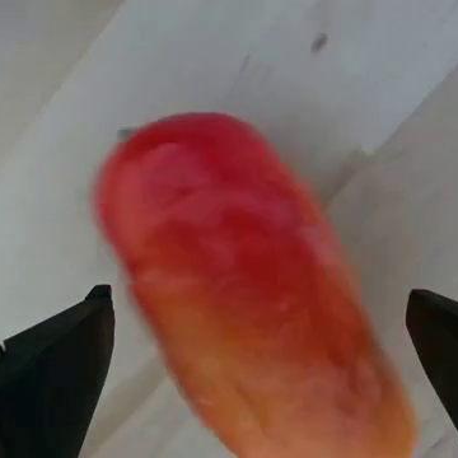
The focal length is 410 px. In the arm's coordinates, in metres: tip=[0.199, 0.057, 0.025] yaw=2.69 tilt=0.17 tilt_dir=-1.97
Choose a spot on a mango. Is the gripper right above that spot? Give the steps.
Mango: at (244, 280)
Where the gripper would land: (260, 305)
Gap right in the image ~ -0.004 m
Gap up in the image ~ 0.009 m
Image right, in the arm's axes = (cos(yaw), sin(yaw)) = (cos(2.69), sin(2.69)) = (-0.900, 0.436)
Image up, in the arm's axes = (-sin(yaw), cos(yaw)) = (-0.436, -0.900)
Move = gap right * image right + gap up * image up = -0.004 * (-0.900, 0.436) + 0.009 * (-0.436, -0.900) = (0.000, -0.010) m
New position = tip + move = (0.199, 0.057) + (0.000, -0.010) = (0.199, 0.047) m
Length of the move = sqrt(0.000**2 + (-0.010)**2) = 0.010 m
Lined up (within 0.02 m)? 0.010 < 0.02, so yes
